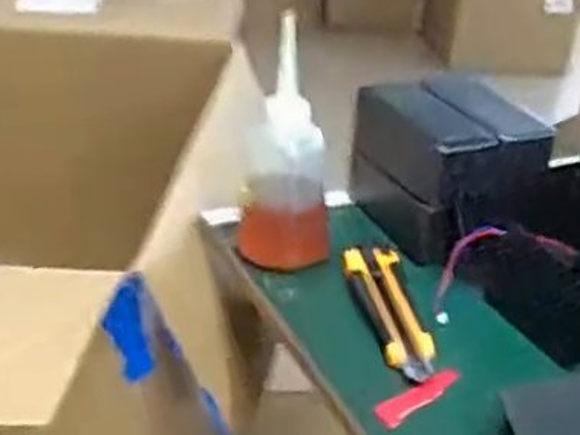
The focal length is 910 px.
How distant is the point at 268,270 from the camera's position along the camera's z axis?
67.7 centimetres

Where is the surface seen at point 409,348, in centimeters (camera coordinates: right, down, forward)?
(7.7, 8.4, 57.4)

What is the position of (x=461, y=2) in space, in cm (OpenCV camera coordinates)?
(53.6, -65.9, 285.8)

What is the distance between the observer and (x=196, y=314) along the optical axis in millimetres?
726

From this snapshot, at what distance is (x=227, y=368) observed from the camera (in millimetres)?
726

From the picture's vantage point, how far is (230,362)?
72.7 centimetres

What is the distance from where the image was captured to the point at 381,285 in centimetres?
62.9

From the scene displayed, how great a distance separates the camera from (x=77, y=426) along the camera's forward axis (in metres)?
1.076

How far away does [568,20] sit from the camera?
279.2 cm

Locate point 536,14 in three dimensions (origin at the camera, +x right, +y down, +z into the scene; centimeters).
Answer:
(76.0, -61.8, 280.8)

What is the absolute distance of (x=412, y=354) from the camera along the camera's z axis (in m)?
0.569

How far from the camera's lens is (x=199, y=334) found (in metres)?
0.724
